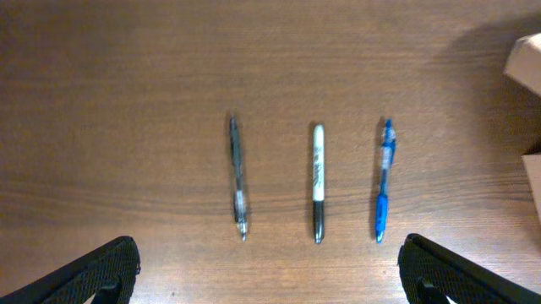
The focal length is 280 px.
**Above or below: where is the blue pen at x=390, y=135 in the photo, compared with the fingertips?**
above

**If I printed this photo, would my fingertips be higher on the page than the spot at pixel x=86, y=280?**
yes

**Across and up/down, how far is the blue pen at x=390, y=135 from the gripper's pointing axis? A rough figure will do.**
138 mm to the right; 50 mm down

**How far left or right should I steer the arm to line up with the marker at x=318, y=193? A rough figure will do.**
54 mm to the right

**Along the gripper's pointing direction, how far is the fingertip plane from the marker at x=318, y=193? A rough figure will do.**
~191 mm

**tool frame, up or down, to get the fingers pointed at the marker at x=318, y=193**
down

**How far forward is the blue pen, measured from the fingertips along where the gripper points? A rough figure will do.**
~224 mm

